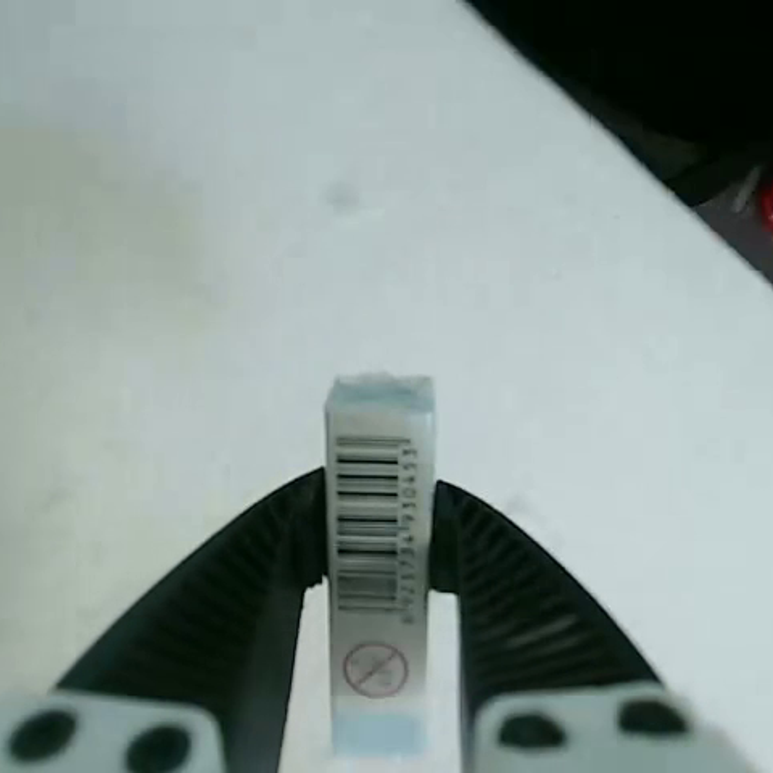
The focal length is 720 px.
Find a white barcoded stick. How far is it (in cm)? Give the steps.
Location: (379, 427)
Opposite edges: (329, 566), (429, 566)
Size in the image = 429 - 329 = 100 px
Real size ≈ 1.7 cm
Depth = focal length × real size / size in the image = 720 × 1.7 / 100 = 12.2 cm
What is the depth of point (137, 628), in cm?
9.4
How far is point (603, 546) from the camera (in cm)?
29.3
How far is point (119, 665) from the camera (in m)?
0.087
